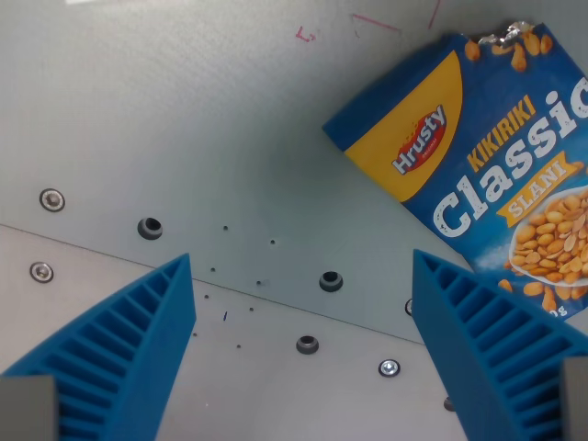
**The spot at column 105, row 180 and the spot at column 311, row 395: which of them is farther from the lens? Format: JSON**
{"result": "spot at column 311, row 395"}

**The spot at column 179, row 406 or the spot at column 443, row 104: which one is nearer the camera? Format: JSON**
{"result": "spot at column 443, row 104"}

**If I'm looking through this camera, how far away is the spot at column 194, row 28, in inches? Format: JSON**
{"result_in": 14.5}

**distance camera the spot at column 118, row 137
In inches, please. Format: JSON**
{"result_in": 15.7}

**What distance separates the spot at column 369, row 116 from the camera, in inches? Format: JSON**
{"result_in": 13.8}

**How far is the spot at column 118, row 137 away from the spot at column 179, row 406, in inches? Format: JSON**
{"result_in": 9.9}

